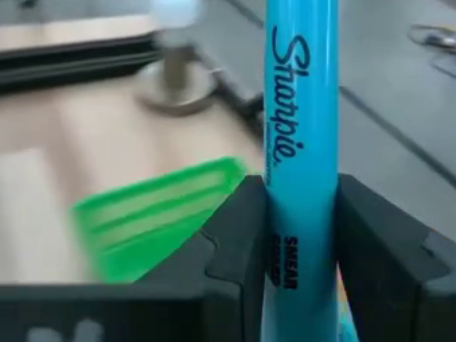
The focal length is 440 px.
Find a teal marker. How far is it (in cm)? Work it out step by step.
Position in the image: (299, 73)
Opposite edges: (265, 113), (338, 113)
Size in the image = 338 − 265 = 73 px
Physical size ≈ 1.5 cm
Distance from the camera = focal length × physical size / size in the image = 440 × 1.5 / 73 = 9.0 cm
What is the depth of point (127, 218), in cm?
36.8
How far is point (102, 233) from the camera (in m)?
0.358
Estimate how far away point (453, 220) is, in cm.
170.1
